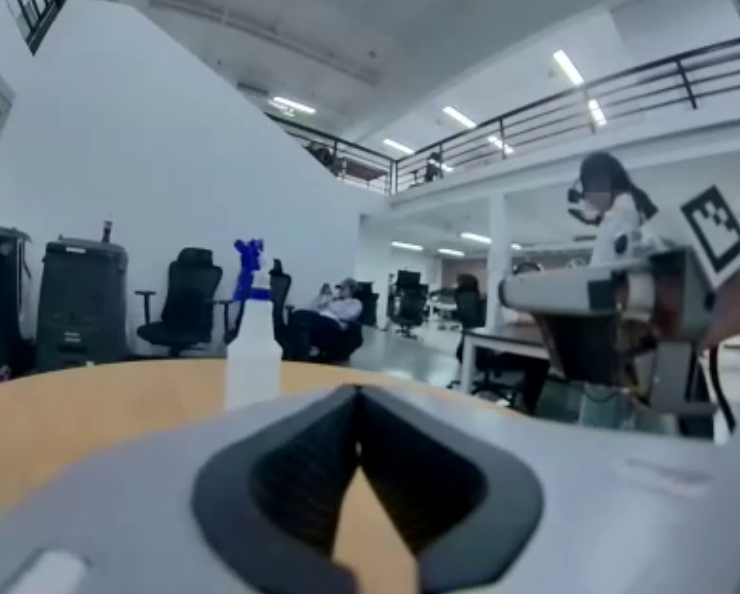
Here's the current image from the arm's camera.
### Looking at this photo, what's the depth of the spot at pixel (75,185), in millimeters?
Roughly 1460 mm

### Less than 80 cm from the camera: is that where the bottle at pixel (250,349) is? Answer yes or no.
Yes

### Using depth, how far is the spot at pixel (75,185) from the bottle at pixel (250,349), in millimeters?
Roughly 2557 mm

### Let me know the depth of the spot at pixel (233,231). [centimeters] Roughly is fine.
Roughly 237 cm

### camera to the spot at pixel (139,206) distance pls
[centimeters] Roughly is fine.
Roughly 183 cm

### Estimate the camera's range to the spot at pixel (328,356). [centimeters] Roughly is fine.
Roughly 246 cm

